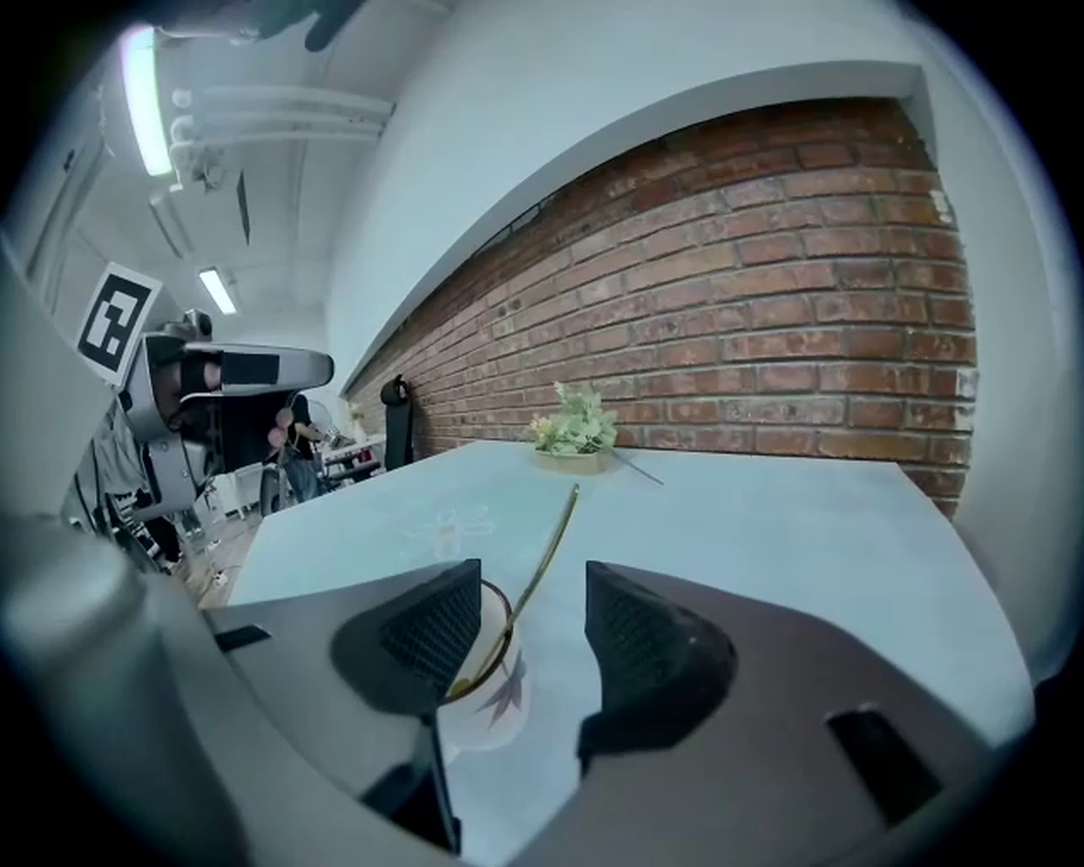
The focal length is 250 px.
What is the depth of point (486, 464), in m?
0.678
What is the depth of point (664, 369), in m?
0.498
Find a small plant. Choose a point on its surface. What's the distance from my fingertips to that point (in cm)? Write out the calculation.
Where the fingertips would meet: at (523, 556), depth ≈ 10.7 cm
Small plant: at (581, 429), depth ≈ 49.8 cm
Forward = object depth - fingertip depth = 49.8 - 10.7 = 39.1 cm
Right of the fingertips ≈ 9.1 cm
Down from the fingertips ≈ -6.7 cm
Total distance = sqrt(forward^2 + right^2 + down^2) = sqrt(39.1^2 + 9.1^2 + (-6.7)^2) = 40.7 cm
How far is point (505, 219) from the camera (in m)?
0.574
